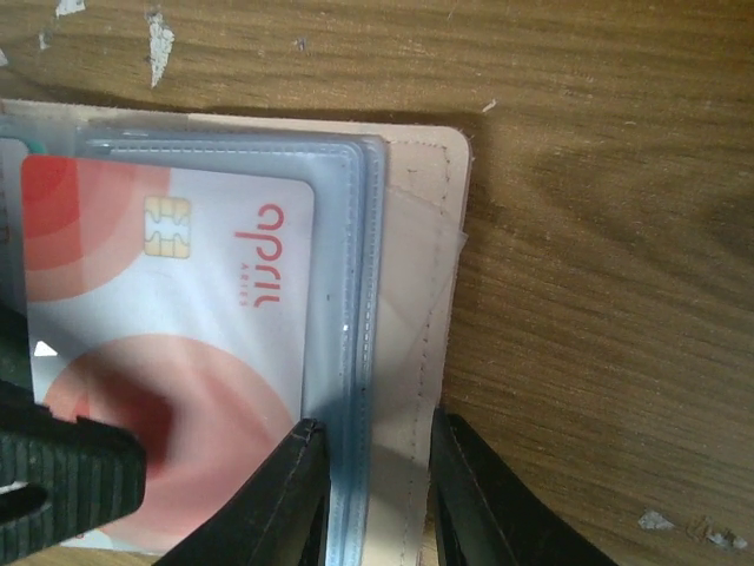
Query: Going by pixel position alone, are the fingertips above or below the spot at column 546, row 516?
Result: Above.
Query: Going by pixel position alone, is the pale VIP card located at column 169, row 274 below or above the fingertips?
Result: Above.
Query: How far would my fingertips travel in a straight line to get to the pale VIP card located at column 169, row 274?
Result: 0.056m.
